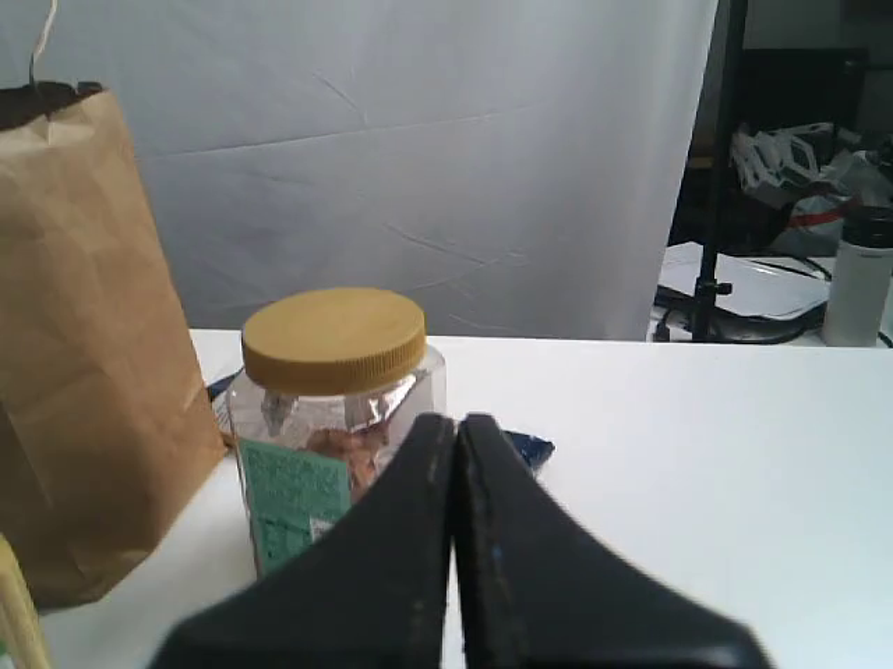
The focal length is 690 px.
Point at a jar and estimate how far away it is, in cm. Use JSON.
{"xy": [332, 386], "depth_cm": 32.5}
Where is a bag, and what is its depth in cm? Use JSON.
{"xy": [109, 439], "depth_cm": 34.1}
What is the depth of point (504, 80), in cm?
91.6
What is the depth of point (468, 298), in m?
1.04
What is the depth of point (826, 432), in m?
0.52
